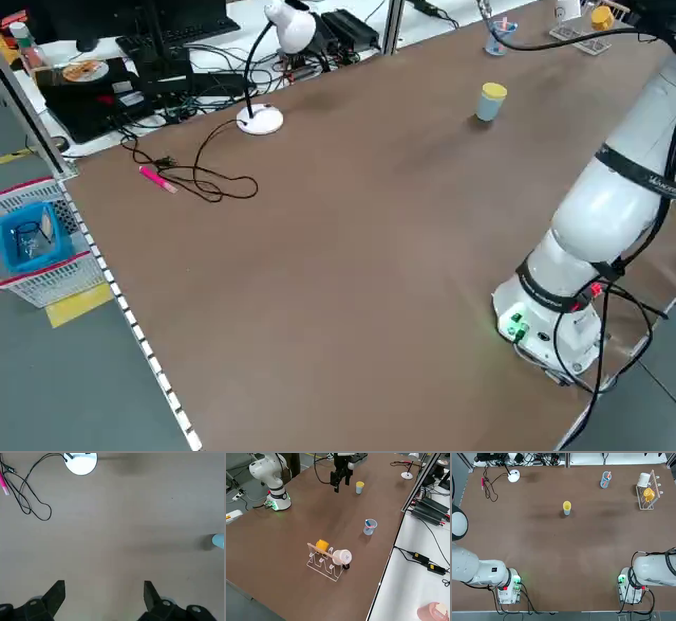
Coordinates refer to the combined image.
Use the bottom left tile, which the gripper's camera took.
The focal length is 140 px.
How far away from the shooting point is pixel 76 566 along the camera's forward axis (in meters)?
0.663

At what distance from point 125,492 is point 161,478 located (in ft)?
0.538

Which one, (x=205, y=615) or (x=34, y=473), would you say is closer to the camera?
(x=205, y=615)

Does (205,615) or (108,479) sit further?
(108,479)

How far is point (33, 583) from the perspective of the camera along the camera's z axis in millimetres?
681

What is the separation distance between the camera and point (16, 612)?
3.76 inches

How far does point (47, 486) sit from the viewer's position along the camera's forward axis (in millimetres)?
599

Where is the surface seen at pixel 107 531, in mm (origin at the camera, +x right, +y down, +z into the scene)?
(-23, -34, 633)

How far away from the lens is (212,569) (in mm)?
662

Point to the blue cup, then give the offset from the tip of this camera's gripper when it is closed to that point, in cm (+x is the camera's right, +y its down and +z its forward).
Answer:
(218,540), offset (47.5, -4.5, 43.5)

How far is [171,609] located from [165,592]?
2.219ft

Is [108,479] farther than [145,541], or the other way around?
[145,541]

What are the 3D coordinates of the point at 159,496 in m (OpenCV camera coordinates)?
(0.210, -0.192, 0.603)

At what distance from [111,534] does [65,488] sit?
0.288 m

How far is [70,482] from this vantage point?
1.955 feet

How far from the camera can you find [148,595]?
0.120 metres

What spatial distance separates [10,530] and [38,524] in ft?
0.463

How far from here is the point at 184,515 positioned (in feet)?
2.025
